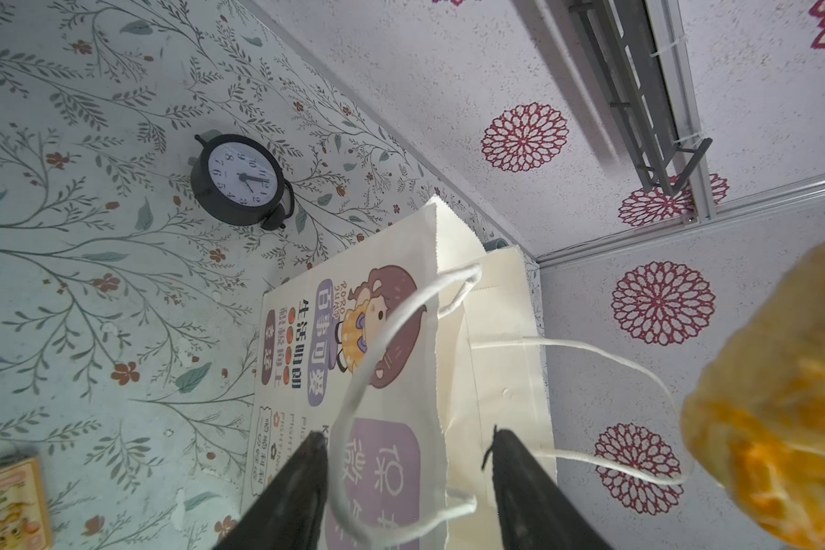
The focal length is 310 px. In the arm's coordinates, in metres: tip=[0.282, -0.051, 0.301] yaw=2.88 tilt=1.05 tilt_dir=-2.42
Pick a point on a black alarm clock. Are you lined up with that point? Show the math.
Black alarm clock: at (243, 189)
Going straight down, the gripper lands at: (197, 411)
Error right in the picture ≈ -0.005 m (measured parallel to the ground, though from here the point appears right of the landing spot)
Error up in the picture ≈ 0.215 m
Picture right, in the arm's axes = (cos(yaw), sin(yaw)) = (cos(2.88), sin(2.88)) = (-0.966, 0.259)
Picture up, in the arm's axes = (-sin(yaw), cos(yaw)) = (-0.259, -0.966)
Move = error right × picture right + error up × picture up = -0.005 × (-0.966, 0.259) + 0.215 × (-0.259, -0.966) = (-0.051, -0.209) m
Goal = tip + move = (0.282, -0.051) + (-0.051, -0.209) = (0.231, -0.260) m
Length of the move = √((-0.051)² + (-0.209)²) = 0.215 m
Lined up (within 0.02 m)? 0.215 ≥ 0.02, so no
